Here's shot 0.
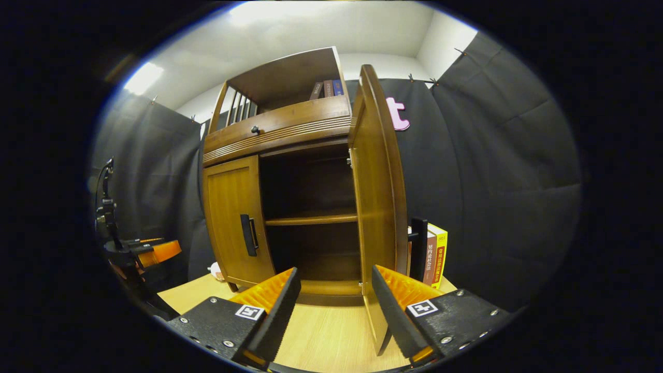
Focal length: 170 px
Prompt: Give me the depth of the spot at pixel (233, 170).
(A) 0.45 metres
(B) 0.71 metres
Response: A

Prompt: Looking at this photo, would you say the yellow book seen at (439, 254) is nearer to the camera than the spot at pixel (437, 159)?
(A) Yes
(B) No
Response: A

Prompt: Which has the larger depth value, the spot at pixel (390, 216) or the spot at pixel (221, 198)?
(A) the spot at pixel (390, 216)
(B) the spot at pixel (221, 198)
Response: B

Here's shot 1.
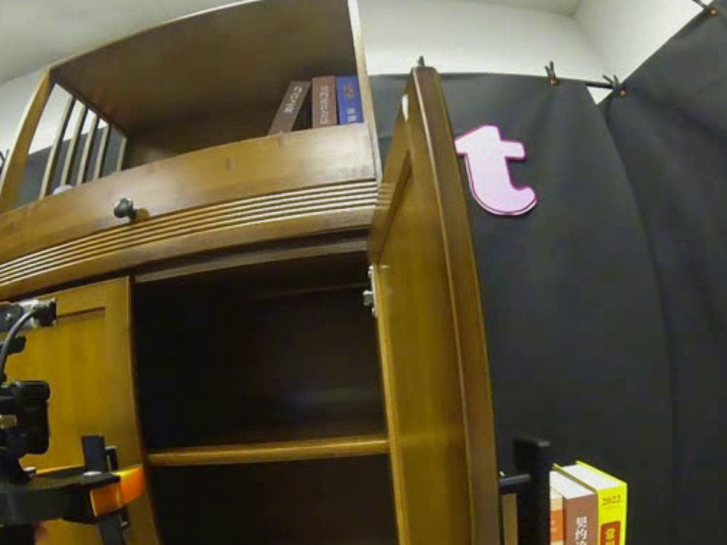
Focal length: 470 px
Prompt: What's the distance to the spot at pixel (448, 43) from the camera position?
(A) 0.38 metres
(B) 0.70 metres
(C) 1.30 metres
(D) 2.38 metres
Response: C

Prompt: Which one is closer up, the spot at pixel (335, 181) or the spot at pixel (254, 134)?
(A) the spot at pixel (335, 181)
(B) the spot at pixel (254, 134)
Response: A

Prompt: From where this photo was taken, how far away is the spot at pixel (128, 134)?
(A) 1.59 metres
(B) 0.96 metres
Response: B

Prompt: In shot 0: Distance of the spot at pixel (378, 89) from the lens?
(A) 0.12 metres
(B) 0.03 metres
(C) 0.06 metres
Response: A

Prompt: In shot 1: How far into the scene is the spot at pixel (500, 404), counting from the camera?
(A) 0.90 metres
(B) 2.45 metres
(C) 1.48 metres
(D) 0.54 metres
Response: A

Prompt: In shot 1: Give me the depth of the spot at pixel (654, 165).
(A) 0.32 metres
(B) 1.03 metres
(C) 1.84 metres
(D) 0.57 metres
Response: B

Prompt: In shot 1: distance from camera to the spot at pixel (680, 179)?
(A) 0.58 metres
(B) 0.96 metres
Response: B

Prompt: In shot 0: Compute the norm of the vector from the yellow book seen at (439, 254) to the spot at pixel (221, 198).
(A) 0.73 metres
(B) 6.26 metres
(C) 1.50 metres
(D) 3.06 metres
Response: A

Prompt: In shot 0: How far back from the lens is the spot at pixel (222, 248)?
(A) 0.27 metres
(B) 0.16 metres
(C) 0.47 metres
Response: C

